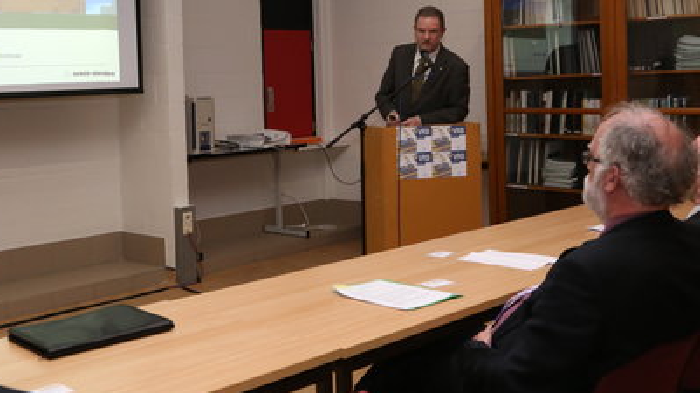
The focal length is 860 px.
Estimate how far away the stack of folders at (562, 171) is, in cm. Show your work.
Edges: (542, 173), (577, 173)
Actual size ≈ 22.3 cm
Size in pixels = 577 - 542 = 35 px
Distance from the camera = focal length · actual size / size in pixels = 860 · 22.3 / 35 = 547.9 cm
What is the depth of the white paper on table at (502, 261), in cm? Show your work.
Edges: (463, 255), (551, 264)
Actual size ≈ 27.0 cm
Size in pixels = √((551 - 463)² + (264 - 255)²) = 88 px
Distance from the camera = focal length · actual size / size in pixels = 860 · 27.0 / 88 = 263.9 cm
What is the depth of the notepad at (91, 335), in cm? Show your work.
Edges: (21, 346), (162, 315)
Actual size ≈ 32.5 cm
Size in pixels = √((162 - 21)² + (346 - 315)²) = 144 px
Distance from the camera = focal length · actual size / size in pixels = 860 · 32.5 / 144 = 194.1 cm
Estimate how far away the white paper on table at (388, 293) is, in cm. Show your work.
Edges: (333, 289), (458, 297)
Actual size ≈ 32.6 cm
Size in pixels = √((458 - 333)² + (297 - 289)²) = 125 px
Distance from the camera = focal length · actual size / size in pixels = 860 · 32.6 / 125 = 224.3 cm
